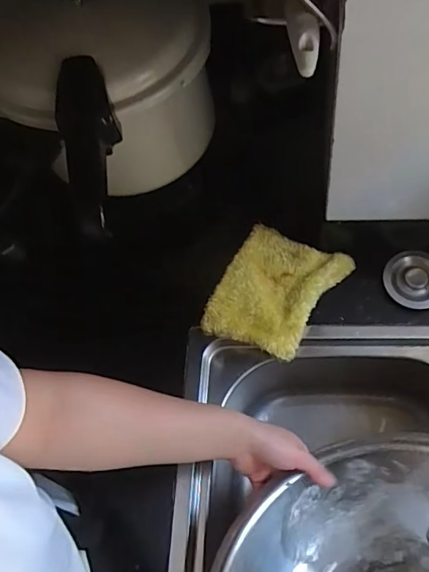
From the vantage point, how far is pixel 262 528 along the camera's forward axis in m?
0.490

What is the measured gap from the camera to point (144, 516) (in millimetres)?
634

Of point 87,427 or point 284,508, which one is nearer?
point 87,427

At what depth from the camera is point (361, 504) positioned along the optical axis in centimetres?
50.7

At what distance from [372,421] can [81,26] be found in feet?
2.416

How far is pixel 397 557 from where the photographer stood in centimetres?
47.9

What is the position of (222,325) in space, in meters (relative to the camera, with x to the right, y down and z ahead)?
(0.013, 0.052, 0.611)

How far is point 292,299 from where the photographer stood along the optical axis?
59.1cm

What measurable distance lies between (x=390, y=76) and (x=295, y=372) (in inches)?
18.06

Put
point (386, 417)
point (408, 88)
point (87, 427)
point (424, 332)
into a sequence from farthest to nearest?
point (386, 417) > point (424, 332) > point (87, 427) > point (408, 88)

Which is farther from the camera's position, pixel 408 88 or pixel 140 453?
pixel 140 453

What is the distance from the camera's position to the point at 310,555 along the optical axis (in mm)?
489

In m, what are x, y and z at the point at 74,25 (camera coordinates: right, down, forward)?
(-0.205, -0.390, 0.744)

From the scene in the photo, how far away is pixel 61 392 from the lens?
1.403 feet

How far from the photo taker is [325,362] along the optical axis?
699mm

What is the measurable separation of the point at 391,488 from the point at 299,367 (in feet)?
0.779

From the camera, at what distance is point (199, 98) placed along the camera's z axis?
0.556 meters

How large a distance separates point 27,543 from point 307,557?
30.2 cm

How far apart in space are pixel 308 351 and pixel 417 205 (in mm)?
229

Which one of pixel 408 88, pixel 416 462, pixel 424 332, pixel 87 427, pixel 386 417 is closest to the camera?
pixel 408 88

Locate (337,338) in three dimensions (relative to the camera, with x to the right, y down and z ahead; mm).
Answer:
(161, 69, 590)

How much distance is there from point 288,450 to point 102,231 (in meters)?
0.490
